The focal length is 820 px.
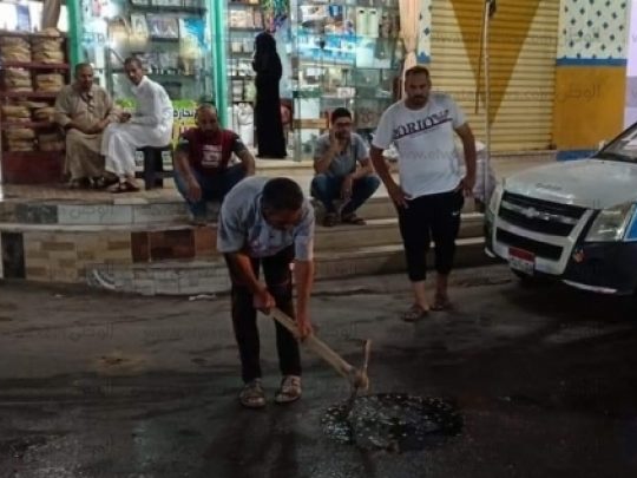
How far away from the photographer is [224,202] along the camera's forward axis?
14.7 ft

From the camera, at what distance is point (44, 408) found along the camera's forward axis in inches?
189

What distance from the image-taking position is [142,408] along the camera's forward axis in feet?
15.8

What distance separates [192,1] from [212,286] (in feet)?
15.2

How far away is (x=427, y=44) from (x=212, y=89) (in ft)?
10.4

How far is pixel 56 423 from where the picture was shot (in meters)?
4.60

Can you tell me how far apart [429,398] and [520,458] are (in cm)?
91

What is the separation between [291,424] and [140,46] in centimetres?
705

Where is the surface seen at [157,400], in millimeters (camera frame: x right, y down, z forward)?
(-954, 961, 4945)

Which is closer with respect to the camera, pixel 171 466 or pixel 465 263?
pixel 171 466

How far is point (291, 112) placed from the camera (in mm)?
12040

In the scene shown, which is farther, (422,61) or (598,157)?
(422,61)

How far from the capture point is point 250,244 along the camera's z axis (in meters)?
4.54

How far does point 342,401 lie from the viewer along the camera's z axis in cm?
488

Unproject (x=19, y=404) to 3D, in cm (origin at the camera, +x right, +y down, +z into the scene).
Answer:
(-173, 96, 487)

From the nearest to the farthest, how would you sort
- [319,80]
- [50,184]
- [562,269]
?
[562,269] < [50,184] < [319,80]

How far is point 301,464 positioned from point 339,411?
2.37ft

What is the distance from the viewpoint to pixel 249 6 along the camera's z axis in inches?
490

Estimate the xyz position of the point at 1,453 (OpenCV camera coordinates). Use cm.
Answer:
(-158, 107, 421)

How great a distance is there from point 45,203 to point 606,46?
9201 millimetres

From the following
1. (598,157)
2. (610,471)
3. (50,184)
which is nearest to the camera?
(610,471)

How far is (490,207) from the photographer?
279 inches

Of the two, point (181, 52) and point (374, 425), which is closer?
point (374, 425)
